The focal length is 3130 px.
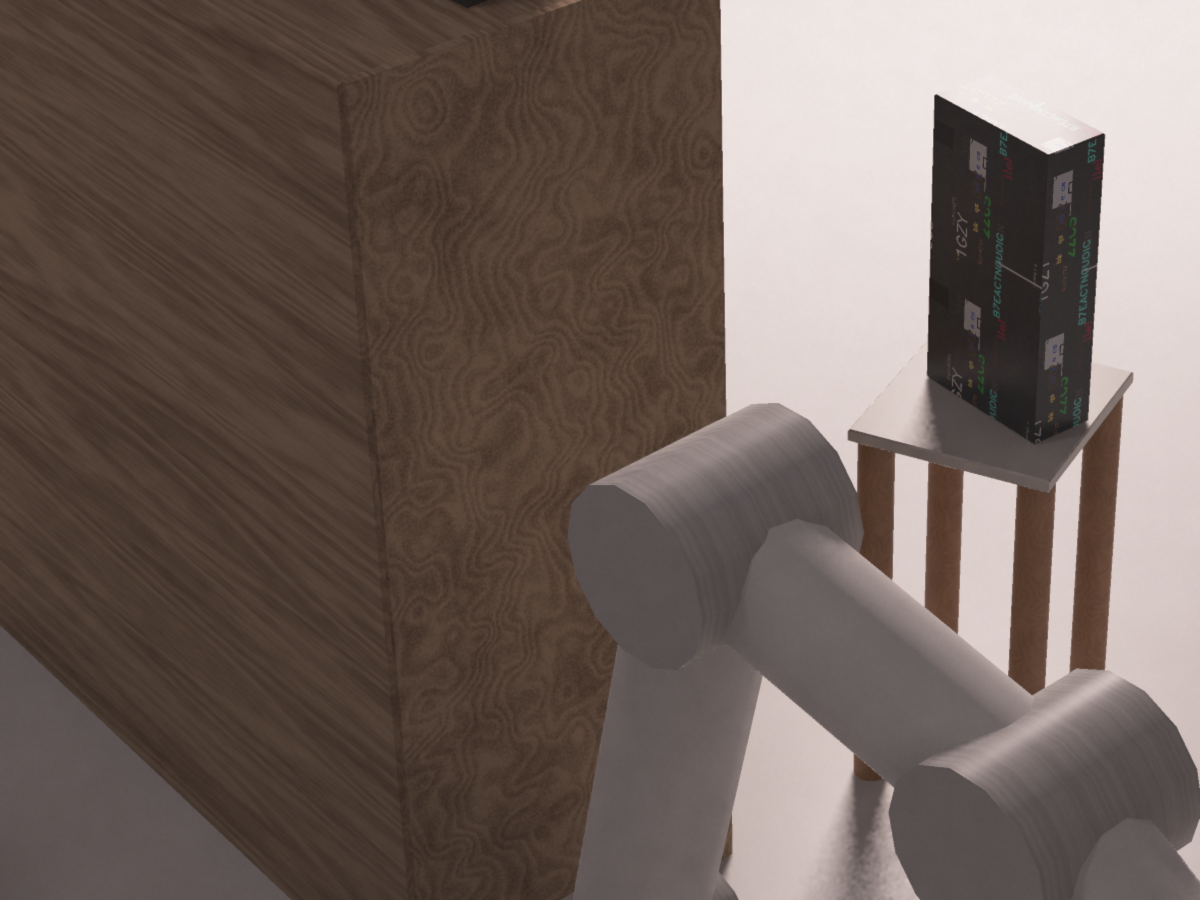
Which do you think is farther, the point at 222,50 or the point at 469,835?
the point at 469,835

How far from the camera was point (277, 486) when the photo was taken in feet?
5.19

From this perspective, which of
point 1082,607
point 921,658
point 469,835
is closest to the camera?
point 921,658

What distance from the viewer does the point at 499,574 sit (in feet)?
5.15

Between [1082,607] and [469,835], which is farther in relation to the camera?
[1082,607]

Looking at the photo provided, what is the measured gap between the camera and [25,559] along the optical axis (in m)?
1.92

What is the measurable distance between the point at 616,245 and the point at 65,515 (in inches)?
18.41

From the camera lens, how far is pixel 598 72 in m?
1.47

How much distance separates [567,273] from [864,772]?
1.500 ft

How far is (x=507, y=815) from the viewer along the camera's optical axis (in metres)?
1.65

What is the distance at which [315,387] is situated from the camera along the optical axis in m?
1.50

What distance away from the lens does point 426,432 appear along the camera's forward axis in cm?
149.7

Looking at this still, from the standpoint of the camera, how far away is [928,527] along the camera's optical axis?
6.076 ft

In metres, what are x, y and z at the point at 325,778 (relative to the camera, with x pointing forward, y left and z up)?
(1.665, 0.146, -0.175)

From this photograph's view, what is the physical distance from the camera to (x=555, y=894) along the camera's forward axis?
5.589 feet

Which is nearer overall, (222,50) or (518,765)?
(222,50)

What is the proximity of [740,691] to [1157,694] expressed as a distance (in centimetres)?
58.3

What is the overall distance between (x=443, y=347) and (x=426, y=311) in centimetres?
2.4

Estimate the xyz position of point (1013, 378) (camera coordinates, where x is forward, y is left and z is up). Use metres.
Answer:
(1.685, -0.222, 0.038)

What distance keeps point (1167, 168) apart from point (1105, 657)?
71.7cm

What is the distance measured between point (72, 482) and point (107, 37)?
13.55 inches

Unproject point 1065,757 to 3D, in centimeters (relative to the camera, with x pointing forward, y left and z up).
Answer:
(125.1, -18.6, -12.3)

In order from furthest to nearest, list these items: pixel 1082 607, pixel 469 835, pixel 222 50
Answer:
pixel 1082 607, pixel 469 835, pixel 222 50
